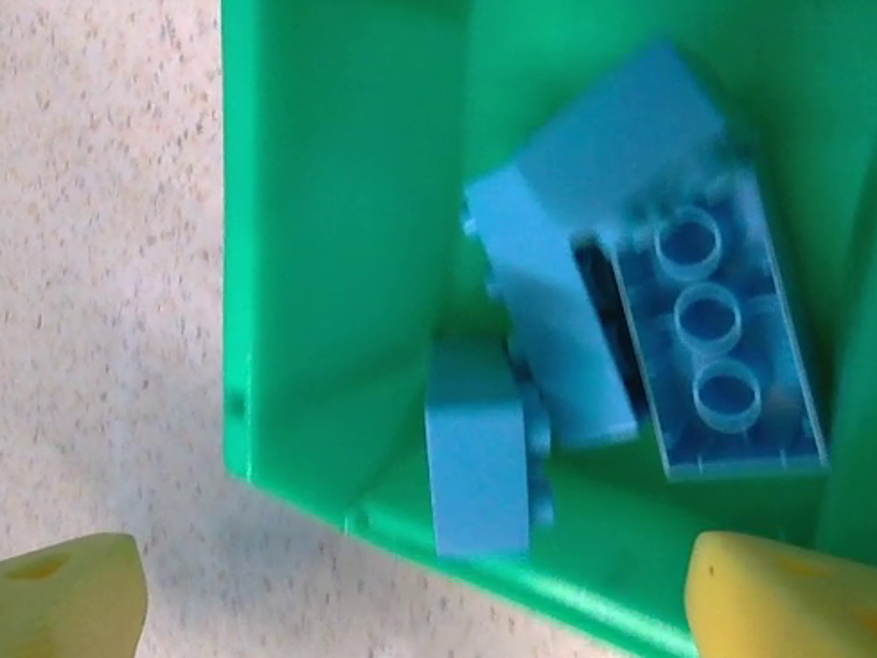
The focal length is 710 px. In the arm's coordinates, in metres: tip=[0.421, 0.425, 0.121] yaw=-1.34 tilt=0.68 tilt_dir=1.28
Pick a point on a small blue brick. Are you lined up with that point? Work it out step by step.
Small blue brick: pixel (482, 452)
Spot straight below the gripper: (600, 429)
Gap right in the image ≈ -0.013 m
Gap up in the image ≈ 0.001 m
Image right, in the arm's axes = (cos(yaw), sin(yaw)) = (cos(-1.34), sin(-1.34)) = (0.229, -0.973)
Image up, in the arm's axes = (-sin(yaw), cos(yaw)) = (0.973, 0.229)
Move = gap right × image right + gap up × image up = -0.013 × (0.229, -0.973) + 0.001 × (0.973, 0.229) = (-0.002, 0.013) m
Target = tip + move = (0.421, 0.425) + (-0.002, 0.013) = (0.419, 0.438) m
Distance to move = √((-0.002)² + 0.013²) = 0.013 m
Lined up (within 0.02 m)? 0.013 < 0.02, so yes
